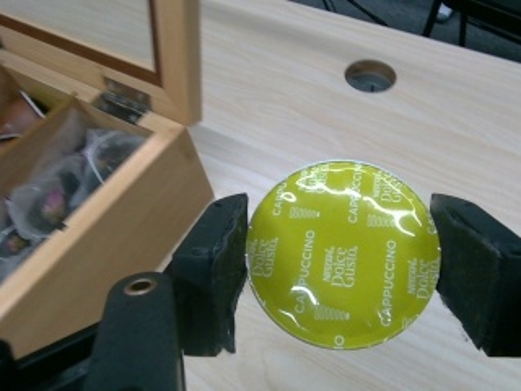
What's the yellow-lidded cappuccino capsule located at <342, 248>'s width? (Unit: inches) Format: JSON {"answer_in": 1.8}
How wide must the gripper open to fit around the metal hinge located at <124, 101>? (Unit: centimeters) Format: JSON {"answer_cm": 1.8}
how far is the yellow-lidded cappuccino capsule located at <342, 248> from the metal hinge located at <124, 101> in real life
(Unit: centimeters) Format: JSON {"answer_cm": 19.3}
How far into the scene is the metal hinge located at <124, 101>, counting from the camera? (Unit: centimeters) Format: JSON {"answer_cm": 21.6}
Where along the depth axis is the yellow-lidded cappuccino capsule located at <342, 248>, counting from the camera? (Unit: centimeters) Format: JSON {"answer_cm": 8.2}
